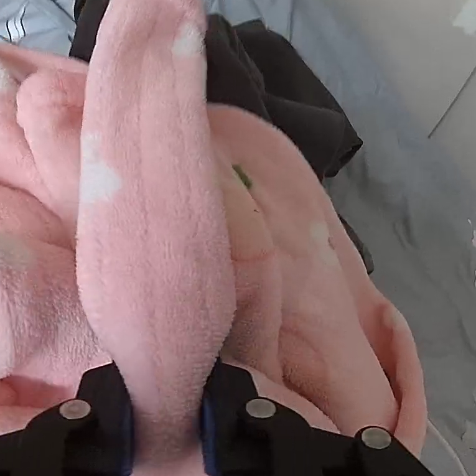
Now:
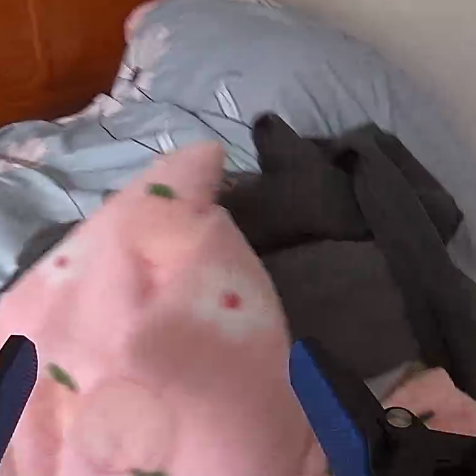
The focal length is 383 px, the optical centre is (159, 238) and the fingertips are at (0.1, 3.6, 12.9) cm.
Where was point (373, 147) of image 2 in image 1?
[219, 29]
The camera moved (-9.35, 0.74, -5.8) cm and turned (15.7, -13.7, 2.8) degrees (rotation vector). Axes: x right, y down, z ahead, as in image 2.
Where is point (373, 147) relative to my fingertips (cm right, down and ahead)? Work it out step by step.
In image 1: (219, 29)
Lens distortion: too large to triangulate
Depth by eye: about 27.9 cm
Right of the camera: about 18.0 cm
Down from the camera: about -7.7 cm
From the fingertips = (right, down, depth) - fingertips = (18.0, -7.7, 27.9) - (0.1, 3.6, 12.9) = (17.9, -11.3, 15.0) cm
Would closing now pinch that exact spot? no
